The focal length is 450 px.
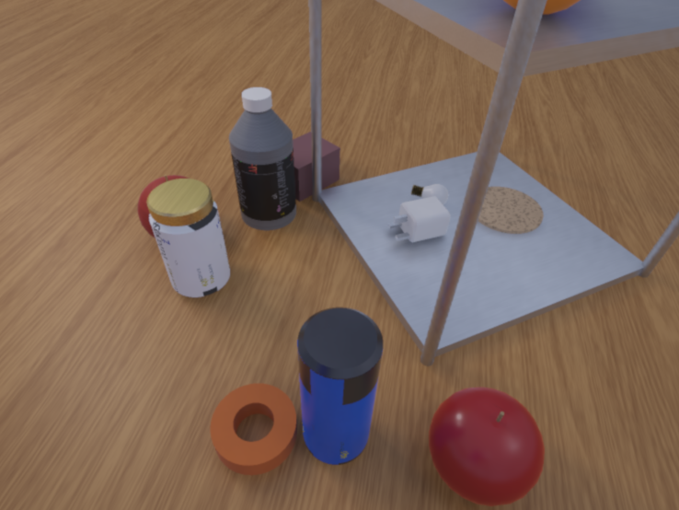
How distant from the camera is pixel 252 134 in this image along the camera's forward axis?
1.534 feet

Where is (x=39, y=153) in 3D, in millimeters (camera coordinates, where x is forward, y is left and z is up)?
(655, 440, 149)

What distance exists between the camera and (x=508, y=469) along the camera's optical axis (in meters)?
0.289

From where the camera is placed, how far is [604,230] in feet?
1.846

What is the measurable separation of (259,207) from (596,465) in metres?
0.403

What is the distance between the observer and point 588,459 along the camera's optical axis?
1.177 feet

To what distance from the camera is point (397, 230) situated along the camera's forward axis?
0.533 m

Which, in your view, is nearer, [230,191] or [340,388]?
[340,388]

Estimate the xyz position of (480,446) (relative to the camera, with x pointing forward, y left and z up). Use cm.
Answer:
(29.4, -9.2, -12.5)

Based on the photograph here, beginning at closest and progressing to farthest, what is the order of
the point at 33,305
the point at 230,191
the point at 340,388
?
the point at 340,388, the point at 33,305, the point at 230,191

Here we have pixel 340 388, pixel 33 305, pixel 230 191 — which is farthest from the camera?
pixel 230 191

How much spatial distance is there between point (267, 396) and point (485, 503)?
0.584 feet

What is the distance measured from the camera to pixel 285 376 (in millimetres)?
404

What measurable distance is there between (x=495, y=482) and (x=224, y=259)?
0.309 metres

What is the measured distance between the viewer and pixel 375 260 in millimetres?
495

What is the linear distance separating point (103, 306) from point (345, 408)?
0.991ft

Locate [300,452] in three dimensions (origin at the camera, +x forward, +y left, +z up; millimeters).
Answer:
(356, 31, -156)

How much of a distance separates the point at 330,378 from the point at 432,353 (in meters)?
0.168

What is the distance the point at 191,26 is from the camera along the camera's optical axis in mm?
1063

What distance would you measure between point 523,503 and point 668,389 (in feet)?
0.604

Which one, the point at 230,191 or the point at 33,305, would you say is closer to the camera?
the point at 33,305

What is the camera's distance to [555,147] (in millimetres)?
704
